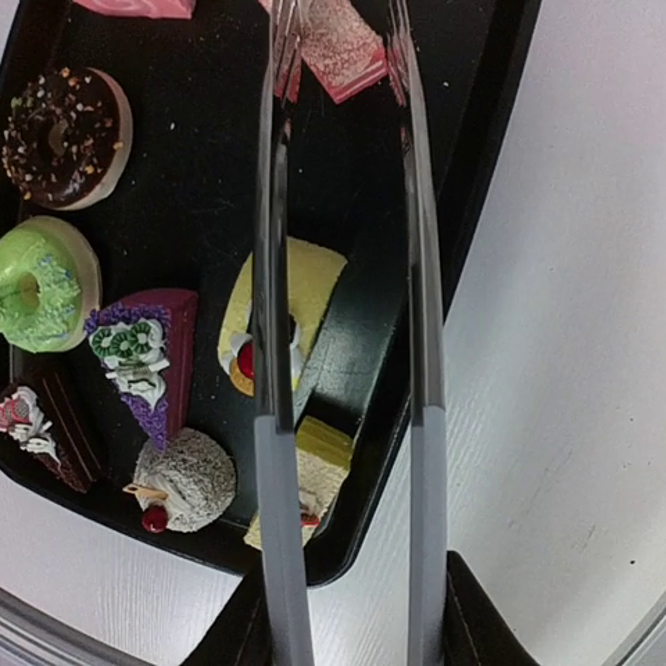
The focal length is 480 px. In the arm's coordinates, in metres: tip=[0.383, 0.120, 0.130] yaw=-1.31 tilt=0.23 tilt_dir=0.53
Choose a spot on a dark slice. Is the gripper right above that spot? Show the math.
Dark slice: at (52, 414)
Going straight down, the gripper lands at: (376, 380)
Offset right in the picture ≈ -0.166 m
Offset up in the picture ≈ -0.015 m
Picture right, in the arm's axes = (cos(yaw), sin(yaw)) = (cos(-1.31), sin(-1.31)) = (0.258, -0.966)
Picture up, in the arm's axes = (-sin(yaw), cos(yaw)) = (0.966, 0.258)
Move = offset right × picture right + offset up × picture up = -0.166 × (0.258, -0.966) + (-0.015) × (0.966, 0.258) = (-0.057, 0.156) m
Goal = tip + move = (0.383, 0.120) + (-0.057, 0.156) = (0.326, 0.276) m
Length of the move = √((-0.057)² + 0.156²) = 0.166 m
Lined up (within 0.02 m)? 0.166 ≥ 0.02, so no
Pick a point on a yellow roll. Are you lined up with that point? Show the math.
Yellow roll: at (310, 292)
Going straight down, the gripper lands at: (376, 380)
Offset right in the picture ≈ -0.022 m
Offset up in the picture ≈ 0.048 m
Picture right, in the arm's axes = (cos(yaw), sin(yaw)) = (cos(-1.31), sin(-1.31)) = (0.258, -0.966)
Picture up, in the arm's axes = (-sin(yaw), cos(yaw)) = (0.966, 0.258)
Move = offset right × picture right + offset up × picture up = -0.022 × (0.258, -0.966) + 0.048 × (0.966, 0.258) = (0.041, 0.034) m
Goal = tip + move = (0.383, 0.120) + (0.041, 0.034) = (0.424, 0.154) m
Length of the move = √(0.041² + 0.034²) = 0.053 m
Lined up (within 0.02 m)? 0.053 ≥ 0.02, so no
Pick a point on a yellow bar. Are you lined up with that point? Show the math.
Yellow bar: at (323, 451)
Going straight down, the gripper lands at: (376, 380)
Offset right in the picture ≈ -0.022 m
Offset up in the picture ≈ -0.024 m
Picture right, in the arm's axes = (cos(yaw), sin(yaw)) = (cos(-1.31), sin(-1.31)) = (0.258, -0.966)
Picture up, in the arm's axes = (-sin(yaw), cos(yaw)) = (0.966, 0.258)
Move = offset right × picture right + offset up × picture up = -0.022 × (0.258, -0.966) + (-0.024) × (0.966, 0.258) = (-0.029, 0.015) m
Goal = tip + move = (0.383, 0.120) + (-0.029, 0.015) = (0.354, 0.135) m
Length of the move = √((-0.029)² + 0.015²) = 0.033 m
Lined up (within 0.02 m)? 0.033 ≥ 0.02, so no
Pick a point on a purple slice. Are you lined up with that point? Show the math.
Purple slice: at (157, 340)
Going straight down, the gripper lands at: (376, 380)
Offset right in the picture ≈ -0.089 m
Offset up in the picture ≈ 0.028 m
Picture right, in the arm's axes = (cos(yaw), sin(yaw)) = (cos(-1.31), sin(-1.31)) = (0.258, -0.966)
Picture up, in the arm's axes = (-sin(yaw), cos(yaw)) = (0.966, 0.258)
Move = offset right × picture right + offset up × picture up = -0.089 × (0.258, -0.966) + 0.028 × (0.966, 0.258) = (0.004, 0.093) m
Goal = tip + move = (0.383, 0.120) + (0.004, 0.093) = (0.387, 0.213) m
Length of the move = √(0.004² + 0.093²) = 0.093 m
Lined up (within 0.02 m)? 0.093 ≥ 0.02, so no
